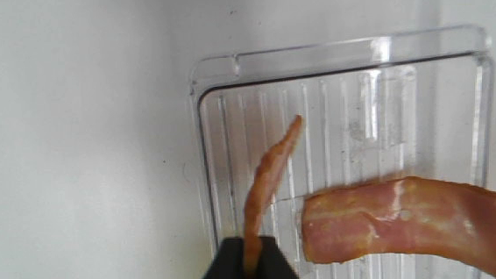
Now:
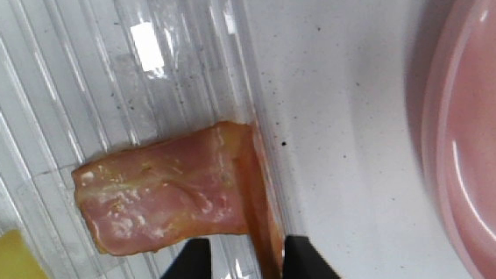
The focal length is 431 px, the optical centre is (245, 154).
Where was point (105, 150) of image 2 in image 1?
[327, 188]
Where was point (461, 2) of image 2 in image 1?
out of view
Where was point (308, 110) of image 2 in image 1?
[455, 174]
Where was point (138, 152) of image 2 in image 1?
[351, 191]
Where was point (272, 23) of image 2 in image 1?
[446, 118]
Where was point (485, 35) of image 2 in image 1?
out of view
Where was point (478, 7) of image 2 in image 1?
out of view
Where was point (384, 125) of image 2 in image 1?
out of view
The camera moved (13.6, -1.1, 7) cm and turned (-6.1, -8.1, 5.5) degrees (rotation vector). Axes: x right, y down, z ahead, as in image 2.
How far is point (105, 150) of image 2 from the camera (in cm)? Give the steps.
Same point in image 1: (327, 188)
Lens distortion: small
Without the rotation = (327, 188) rotated by (6.1, 8.1, -5.5) degrees = (393, 131)
Disparity in x = 393 - 105 = 288 px
Pixels from centre = 393 - 245 = 148 px
Depth = (focal length · move right - pixels from centre · move ahead) / disparity = (431 · 13.6 - 148 · 7) / 288 = (5861.6 - 1036) / 288 = 4825.6 / 288 = 16.8 cm
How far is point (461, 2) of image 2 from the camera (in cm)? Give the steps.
Same point in image 1: out of view, so can't triangulate
Estimated depth ≈ 14.9 cm
